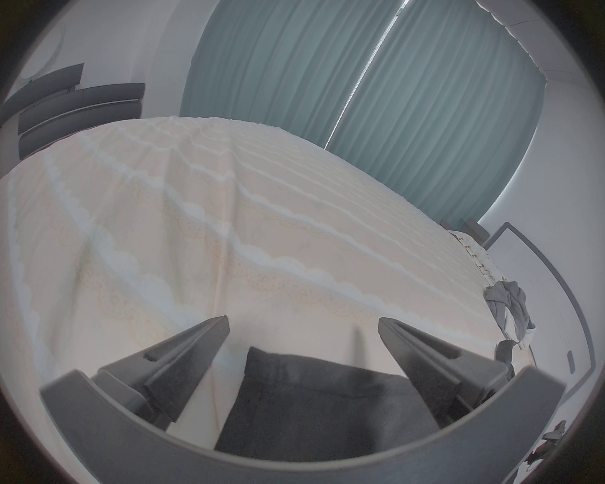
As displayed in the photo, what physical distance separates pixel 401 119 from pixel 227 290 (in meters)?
1.631

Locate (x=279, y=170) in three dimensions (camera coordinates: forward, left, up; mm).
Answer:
(277, 39, 129)

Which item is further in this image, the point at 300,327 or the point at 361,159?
the point at 361,159

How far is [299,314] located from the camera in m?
0.101

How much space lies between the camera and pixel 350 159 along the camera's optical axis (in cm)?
129.5

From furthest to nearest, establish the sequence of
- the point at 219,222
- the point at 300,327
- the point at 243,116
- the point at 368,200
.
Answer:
the point at 243,116, the point at 368,200, the point at 219,222, the point at 300,327

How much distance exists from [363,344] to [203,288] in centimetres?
11.3

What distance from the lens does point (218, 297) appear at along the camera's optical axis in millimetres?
85

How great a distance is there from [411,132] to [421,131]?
0.281 feet

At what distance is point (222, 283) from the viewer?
92 mm

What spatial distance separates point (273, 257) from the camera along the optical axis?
4.96 inches

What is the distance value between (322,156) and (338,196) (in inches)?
16.45

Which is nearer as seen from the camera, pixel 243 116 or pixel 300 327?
pixel 300 327

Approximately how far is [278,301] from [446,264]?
469 mm

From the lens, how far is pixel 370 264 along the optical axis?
0.178m

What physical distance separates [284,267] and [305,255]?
0.027 meters

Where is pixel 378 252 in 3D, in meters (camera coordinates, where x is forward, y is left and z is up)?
(0.208, -0.104, -0.014)

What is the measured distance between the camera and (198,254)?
99 mm

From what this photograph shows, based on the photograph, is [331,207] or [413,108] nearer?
[331,207]

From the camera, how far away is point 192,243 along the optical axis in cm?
10.3

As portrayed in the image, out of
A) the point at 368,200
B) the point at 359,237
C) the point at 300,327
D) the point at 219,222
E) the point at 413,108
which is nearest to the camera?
the point at 300,327

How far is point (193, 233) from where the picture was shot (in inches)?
4.30

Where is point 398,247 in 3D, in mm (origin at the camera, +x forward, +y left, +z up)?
(254, -163, -9)
